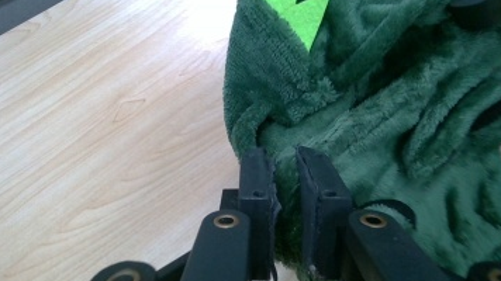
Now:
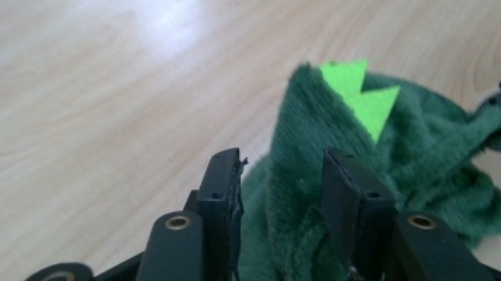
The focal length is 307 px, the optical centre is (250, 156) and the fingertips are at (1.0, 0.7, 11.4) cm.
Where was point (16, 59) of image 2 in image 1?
[127, 86]
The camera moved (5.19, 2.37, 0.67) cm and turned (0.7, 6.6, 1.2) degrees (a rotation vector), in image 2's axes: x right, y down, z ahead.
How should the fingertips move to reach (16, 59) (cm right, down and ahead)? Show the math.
Same point in image 1: (127, 86)
Lens distortion: small
With the camera's turn undone = (127, 86) rotated by (-0.7, -6.6, -1.2) degrees = (83, 89)
Parallax in x = 83 − 16 = 67 px
Pixels from centre = 83 − 250 = -167 px
Depth = (focal length × move right − pixels from centre × move ahead) ÷ parallax = (307 × 5.19 − (-167) × 0.67) ÷ 67 = (1593.33 − (-111.89)) ÷ 67 = 1705.22 ÷ 67 = 25.5 cm
Right of the camera ≈ -19.8 cm
Down from the camera ≈ -8.1 cm
Offset = (right, down, depth) − fingertips = (-19.8, -8.1, 25.5) − (1.0, 0.7, 11.4) = (-20.8, -8.8, 14.1) cm
Would the fingertips close on that exact spot? no
